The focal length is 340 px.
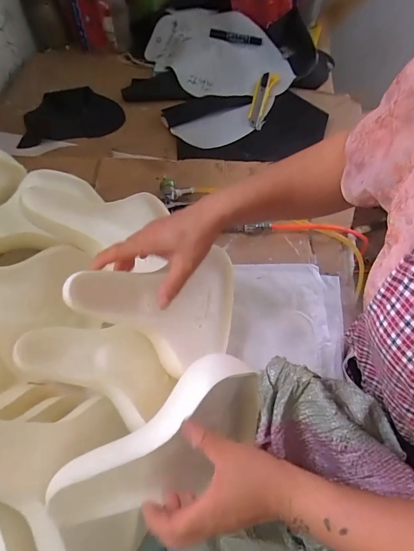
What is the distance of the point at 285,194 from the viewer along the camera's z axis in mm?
399

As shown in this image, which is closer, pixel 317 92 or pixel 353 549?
pixel 353 549

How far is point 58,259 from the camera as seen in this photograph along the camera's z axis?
471 mm

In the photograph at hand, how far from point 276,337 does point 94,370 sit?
12.18 inches

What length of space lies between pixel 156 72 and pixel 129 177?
1.070ft

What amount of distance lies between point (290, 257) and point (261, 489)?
1.379 ft

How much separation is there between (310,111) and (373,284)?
0.65 m

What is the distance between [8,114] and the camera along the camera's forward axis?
75.0 centimetres

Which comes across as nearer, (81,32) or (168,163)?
(168,163)

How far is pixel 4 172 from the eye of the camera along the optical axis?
540mm

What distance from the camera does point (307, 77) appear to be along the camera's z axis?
2.955ft

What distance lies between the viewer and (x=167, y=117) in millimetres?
786

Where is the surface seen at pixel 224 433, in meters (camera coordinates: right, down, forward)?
(0.022, 0.203, 0.434)

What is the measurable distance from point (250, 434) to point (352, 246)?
0.43 m

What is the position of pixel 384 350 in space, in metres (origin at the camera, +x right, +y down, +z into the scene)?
(0.158, 0.066, 0.302)

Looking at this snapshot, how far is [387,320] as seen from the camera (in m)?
0.29

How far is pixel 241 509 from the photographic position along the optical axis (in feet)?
0.97

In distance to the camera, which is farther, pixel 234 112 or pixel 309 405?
pixel 234 112

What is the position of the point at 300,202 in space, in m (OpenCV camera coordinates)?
(0.113, -0.089, 0.410)

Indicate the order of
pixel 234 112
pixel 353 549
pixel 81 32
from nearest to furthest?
1. pixel 353 549
2. pixel 234 112
3. pixel 81 32

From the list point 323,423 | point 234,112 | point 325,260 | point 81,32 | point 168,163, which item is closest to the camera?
point 323,423

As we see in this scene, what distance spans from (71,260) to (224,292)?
0.24m

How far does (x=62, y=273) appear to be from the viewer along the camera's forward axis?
0.48 m
